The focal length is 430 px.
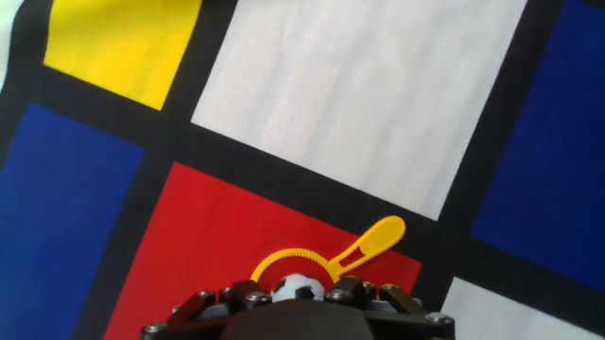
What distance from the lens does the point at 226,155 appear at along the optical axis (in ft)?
0.888

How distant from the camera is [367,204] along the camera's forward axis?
0.871 feet

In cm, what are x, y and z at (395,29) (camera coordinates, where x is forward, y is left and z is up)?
(26.6, -5.6, 8.5)

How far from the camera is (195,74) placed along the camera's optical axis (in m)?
0.273

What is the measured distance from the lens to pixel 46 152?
277 millimetres

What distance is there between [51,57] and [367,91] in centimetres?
20.4

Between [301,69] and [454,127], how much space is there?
10.2 cm

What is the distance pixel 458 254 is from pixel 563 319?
7.4cm

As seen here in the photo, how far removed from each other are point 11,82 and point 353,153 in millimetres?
226

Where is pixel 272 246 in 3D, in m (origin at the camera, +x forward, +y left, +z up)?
(0.268, 0.021, -0.050)

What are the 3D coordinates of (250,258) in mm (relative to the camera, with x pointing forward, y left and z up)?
(269, 34, -58)

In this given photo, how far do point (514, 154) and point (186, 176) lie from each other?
0.204 meters

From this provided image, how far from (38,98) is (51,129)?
0.073 ft

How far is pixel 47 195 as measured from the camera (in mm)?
277

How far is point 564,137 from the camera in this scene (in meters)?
0.260

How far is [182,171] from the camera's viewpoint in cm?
27.2

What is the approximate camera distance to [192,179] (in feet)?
0.892

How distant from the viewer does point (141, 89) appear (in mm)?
274
